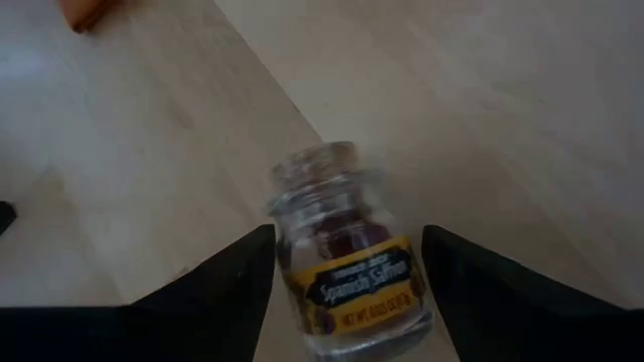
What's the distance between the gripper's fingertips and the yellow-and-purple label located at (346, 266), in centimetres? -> 2.7
